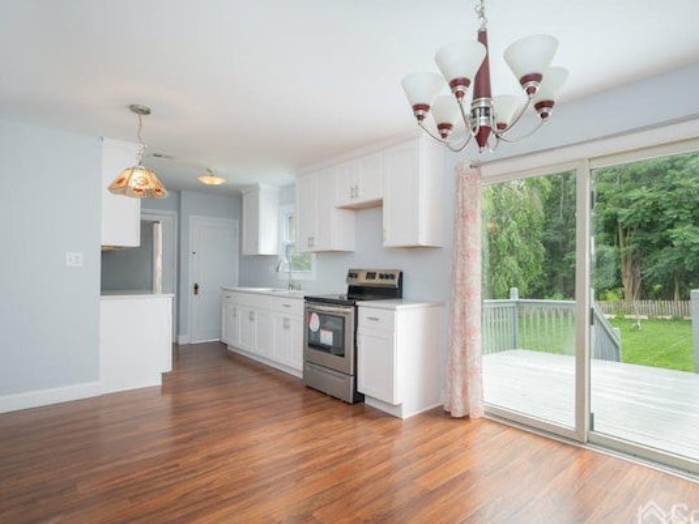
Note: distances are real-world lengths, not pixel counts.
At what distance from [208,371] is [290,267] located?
1837mm

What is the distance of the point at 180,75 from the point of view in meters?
2.59

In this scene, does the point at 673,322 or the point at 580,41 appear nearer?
the point at 580,41

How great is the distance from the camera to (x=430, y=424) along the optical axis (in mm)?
3173

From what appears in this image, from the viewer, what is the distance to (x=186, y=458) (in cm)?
256

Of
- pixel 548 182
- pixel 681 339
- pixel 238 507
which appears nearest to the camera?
pixel 238 507

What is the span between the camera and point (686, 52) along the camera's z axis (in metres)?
2.23

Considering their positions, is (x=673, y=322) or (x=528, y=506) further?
(x=673, y=322)

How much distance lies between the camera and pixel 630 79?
8.30 feet

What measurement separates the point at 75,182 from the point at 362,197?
271cm

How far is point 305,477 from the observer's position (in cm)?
232

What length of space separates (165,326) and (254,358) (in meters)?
1.46

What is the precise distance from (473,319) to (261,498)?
2047 mm

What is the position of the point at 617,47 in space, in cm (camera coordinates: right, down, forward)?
(146, -117, 219)

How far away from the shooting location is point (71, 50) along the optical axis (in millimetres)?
2310

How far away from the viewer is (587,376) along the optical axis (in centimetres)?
282

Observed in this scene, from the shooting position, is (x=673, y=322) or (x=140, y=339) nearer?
(x=673, y=322)

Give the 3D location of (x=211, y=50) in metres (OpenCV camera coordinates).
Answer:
(-0.78, -1.19, 2.30)

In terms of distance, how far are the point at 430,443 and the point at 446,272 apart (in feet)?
4.90

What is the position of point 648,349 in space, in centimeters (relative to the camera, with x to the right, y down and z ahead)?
(201, 59, 267)

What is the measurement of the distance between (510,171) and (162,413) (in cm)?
349

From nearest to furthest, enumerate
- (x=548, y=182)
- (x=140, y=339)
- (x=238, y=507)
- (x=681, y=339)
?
(x=238, y=507) → (x=681, y=339) → (x=548, y=182) → (x=140, y=339)

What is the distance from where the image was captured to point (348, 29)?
82.5 inches
